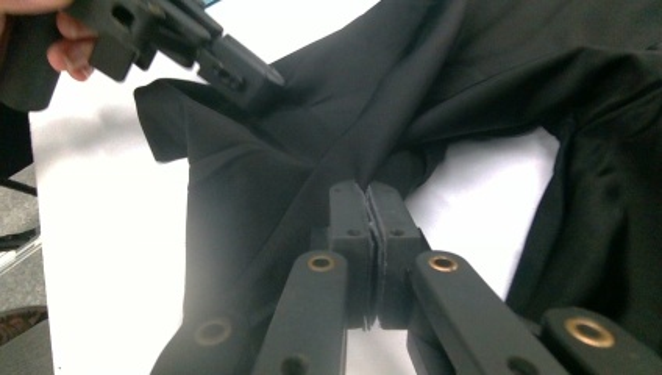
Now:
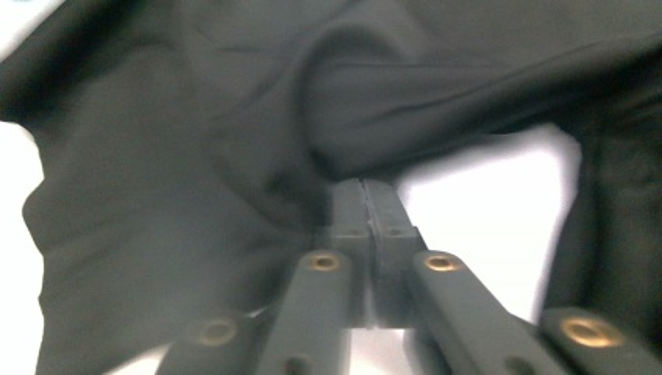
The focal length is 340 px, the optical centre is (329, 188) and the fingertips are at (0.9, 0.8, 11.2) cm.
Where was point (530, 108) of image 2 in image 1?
[514, 106]
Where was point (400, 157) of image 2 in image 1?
[413, 159]
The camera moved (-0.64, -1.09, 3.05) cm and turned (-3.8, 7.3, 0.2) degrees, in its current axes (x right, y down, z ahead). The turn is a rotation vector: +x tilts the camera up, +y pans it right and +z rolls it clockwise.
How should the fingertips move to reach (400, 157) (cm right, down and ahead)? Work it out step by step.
Match in image 1: (413, 159)
Lens distortion: small
Without the rotation = (413, 159) rotated by (3.8, -7.3, -0.2) degrees = (369, 137)
Parallax in x = 369 - 400 = -31 px
Pixels from centre = 369 - 329 = 40 px
Depth = (focal length * move right - pixels from centre * move ahead) / parallax = (340 * (-0.64) - 40 * 3.05) / (-31) = (-217.6 - 122) / (-31) = -339.6 / (-31) = 11.0 cm
Right of the camera = (x - centre x) * depth / focal length = (400 - 329) * 11.0 / 340 = 2.3 cm
Down from the camera = (y - centre y) * depth / focal length = (157 - 188) * 11.0 / 340 = -1.0 cm
From the fingertips = (right, down, depth) - fingertips = (2.3, -1.0, 11.0) - (0.9, 0.8, 11.2) = (1.4, -1.8, -0.2) cm
If I closed now, would that point be between the fingertips? no
